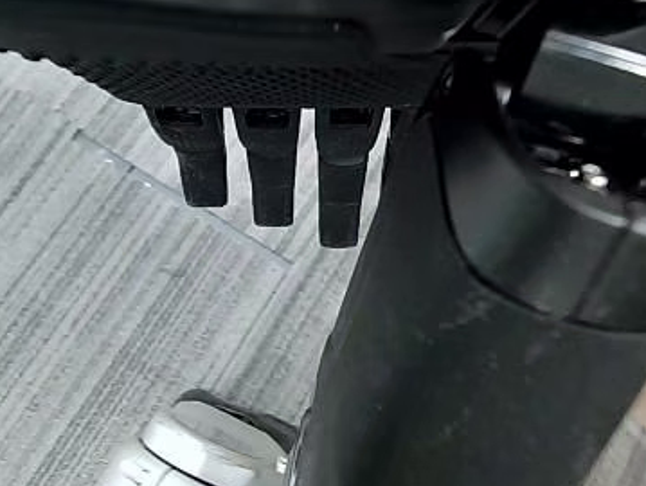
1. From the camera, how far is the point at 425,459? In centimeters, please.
7.7
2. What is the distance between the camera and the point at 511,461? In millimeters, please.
73
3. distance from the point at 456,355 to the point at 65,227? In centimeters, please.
54.2
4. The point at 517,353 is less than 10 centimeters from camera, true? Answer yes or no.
yes
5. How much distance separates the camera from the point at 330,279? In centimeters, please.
55.2
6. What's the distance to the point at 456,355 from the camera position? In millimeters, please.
67
